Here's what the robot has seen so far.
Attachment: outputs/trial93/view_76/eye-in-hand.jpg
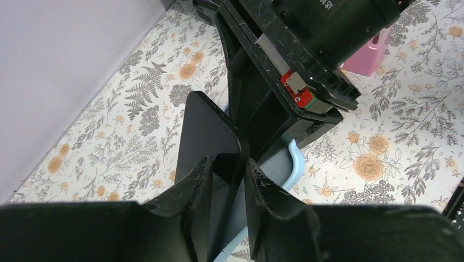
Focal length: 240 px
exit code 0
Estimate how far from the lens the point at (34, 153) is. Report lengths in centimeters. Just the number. 56.3
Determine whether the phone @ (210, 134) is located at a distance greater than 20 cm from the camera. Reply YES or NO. NO.
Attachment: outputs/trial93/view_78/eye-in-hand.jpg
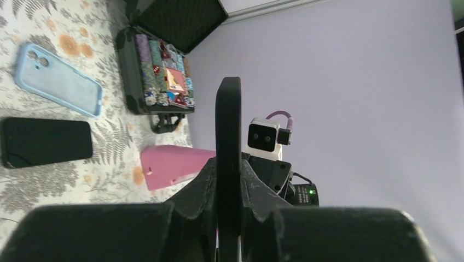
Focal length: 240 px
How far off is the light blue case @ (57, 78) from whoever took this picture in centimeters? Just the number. 39.9
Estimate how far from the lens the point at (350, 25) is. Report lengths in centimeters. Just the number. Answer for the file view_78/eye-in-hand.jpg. 80.7
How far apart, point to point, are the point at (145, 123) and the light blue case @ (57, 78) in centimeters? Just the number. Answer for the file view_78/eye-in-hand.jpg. 26.2
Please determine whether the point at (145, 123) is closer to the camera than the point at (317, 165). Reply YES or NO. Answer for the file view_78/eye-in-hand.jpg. YES.
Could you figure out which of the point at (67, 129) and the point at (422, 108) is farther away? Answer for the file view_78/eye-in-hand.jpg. point at (422, 108)
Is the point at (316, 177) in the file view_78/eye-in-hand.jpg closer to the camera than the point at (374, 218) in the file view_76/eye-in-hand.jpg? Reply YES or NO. NO.
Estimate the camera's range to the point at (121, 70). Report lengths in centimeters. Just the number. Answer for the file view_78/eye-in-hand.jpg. 57.2
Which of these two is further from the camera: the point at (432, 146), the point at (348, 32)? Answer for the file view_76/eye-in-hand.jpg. point at (432, 146)
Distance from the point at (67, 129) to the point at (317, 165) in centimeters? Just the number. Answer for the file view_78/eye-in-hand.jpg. 77.3
